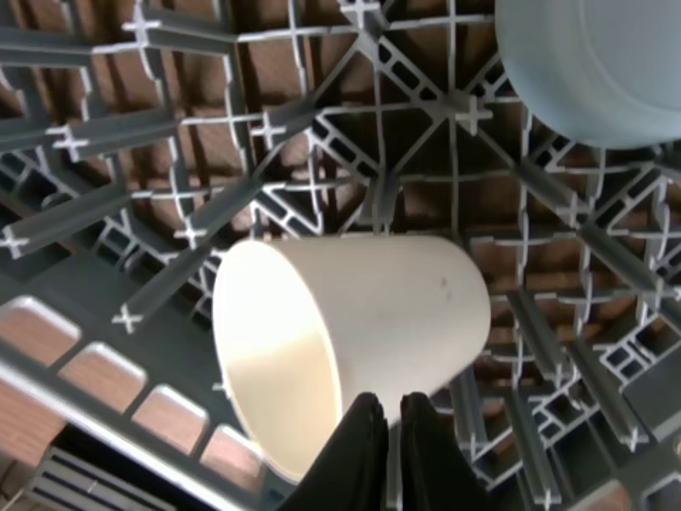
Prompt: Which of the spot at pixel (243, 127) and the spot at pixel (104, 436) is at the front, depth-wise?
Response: spot at pixel (104, 436)

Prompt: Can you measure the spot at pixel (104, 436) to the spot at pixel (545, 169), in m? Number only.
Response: 0.251

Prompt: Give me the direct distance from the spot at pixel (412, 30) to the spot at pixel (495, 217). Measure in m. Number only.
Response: 0.109

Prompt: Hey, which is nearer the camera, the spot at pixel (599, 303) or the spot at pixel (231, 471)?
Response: spot at pixel (231, 471)

